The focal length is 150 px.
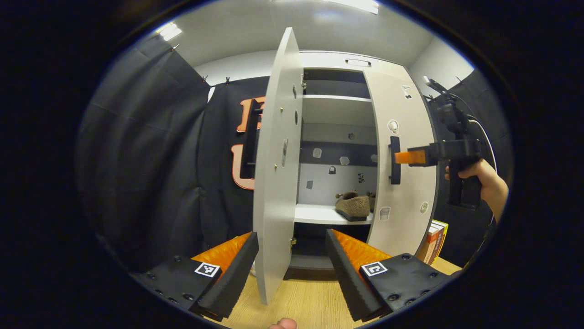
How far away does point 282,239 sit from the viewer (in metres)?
0.281

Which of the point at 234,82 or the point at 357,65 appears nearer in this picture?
the point at 357,65

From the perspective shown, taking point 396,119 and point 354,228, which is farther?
point 354,228

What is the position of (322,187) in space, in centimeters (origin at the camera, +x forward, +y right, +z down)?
(75.0, 16.6, 12.7)

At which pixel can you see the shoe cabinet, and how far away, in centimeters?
(337,109), 55.7 centimeters

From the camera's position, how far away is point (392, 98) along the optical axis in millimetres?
385

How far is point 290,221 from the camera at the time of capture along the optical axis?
362mm

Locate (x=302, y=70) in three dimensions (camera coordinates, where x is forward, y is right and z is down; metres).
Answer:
(0.456, 0.043, -0.426)

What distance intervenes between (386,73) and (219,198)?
132.0 centimetres

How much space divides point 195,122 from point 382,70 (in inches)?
45.41

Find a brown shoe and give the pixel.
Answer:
[353,205]

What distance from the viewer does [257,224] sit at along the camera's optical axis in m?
0.169

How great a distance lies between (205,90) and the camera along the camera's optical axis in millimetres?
885

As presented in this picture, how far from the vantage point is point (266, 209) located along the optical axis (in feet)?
0.592

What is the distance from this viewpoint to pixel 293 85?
0.308m

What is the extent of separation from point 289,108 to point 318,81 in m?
0.457

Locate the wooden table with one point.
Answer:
(310, 301)

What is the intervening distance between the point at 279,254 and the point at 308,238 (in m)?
0.406

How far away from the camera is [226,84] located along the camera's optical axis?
101.9 cm

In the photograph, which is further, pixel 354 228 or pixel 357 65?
pixel 354 228
